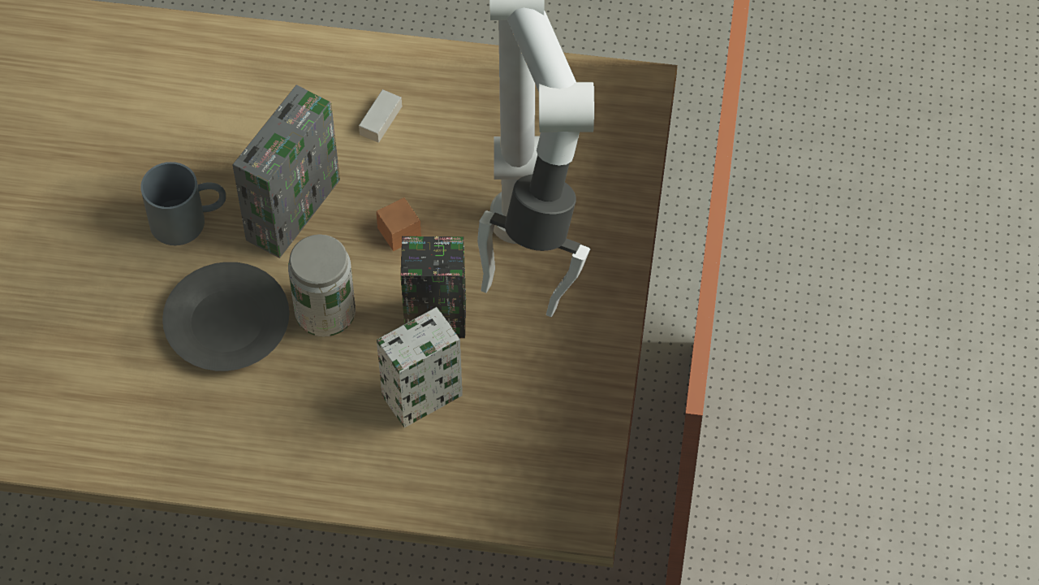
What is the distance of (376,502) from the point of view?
3362 millimetres

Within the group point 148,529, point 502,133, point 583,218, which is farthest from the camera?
point 148,529

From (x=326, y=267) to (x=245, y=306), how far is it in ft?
0.620

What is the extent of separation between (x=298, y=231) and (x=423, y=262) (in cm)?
28.9

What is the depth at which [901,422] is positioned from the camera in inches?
171.98

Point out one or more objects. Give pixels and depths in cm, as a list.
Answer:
- box (380, 115): 365.8 cm

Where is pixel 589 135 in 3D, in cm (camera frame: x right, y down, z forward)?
(10.3, -23.1, 367.0)

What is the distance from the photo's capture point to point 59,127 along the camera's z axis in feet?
12.066

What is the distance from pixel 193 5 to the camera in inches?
190.55

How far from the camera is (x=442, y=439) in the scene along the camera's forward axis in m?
3.411

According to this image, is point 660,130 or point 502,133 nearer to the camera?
point 502,133

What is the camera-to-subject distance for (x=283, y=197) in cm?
346.7

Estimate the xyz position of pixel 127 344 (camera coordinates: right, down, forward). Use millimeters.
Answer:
(-547, 73, 3488)

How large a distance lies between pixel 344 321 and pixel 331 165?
0.798 ft

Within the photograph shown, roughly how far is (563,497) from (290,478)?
1.217 feet

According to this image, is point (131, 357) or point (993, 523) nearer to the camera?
point (131, 357)

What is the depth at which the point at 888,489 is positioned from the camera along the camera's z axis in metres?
4.301

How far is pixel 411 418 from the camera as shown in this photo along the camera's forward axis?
3.410 metres
